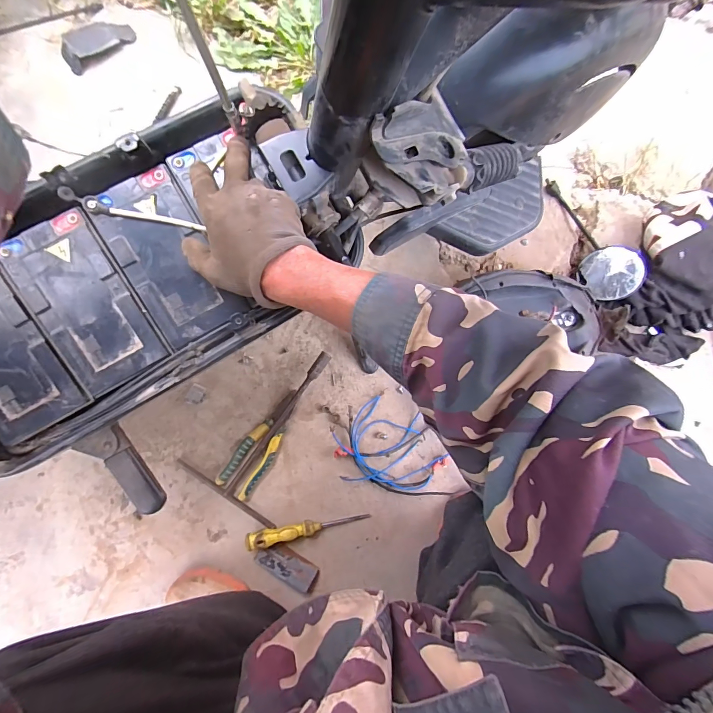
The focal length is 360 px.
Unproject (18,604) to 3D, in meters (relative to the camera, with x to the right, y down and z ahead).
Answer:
(-0.534, 0.393, 0.574)

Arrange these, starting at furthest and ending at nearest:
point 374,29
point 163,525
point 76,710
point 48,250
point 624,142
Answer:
point 624,142 → point 163,525 → point 48,250 → point 76,710 → point 374,29

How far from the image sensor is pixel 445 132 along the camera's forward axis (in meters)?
0.326

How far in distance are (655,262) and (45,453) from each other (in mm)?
938

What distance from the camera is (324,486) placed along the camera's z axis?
62.1 cm

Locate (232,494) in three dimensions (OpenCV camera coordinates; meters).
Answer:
(-0.205, 0.229, 0.602)

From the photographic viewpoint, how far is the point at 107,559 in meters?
0.583

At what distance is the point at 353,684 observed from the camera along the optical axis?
6.88 inches

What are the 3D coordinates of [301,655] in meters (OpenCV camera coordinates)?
(-0.045, 0.245, 0.296)

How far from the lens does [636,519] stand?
0.585 feet

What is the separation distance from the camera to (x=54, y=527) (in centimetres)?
58.3

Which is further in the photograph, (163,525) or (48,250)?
(163,525)

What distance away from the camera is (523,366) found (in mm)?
235

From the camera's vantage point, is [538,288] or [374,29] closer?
[374,29]

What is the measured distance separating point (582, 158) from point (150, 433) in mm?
1152

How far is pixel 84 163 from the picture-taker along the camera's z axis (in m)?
0.388

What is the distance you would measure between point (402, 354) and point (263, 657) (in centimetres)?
26.8

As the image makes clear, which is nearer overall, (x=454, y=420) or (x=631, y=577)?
(x=631, y=577)

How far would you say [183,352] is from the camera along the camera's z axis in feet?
1.350

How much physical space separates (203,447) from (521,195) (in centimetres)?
63.0

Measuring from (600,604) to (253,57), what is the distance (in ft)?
2.916

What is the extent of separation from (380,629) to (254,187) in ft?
1.218

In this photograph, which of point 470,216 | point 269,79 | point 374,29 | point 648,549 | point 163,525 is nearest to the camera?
point 648,549
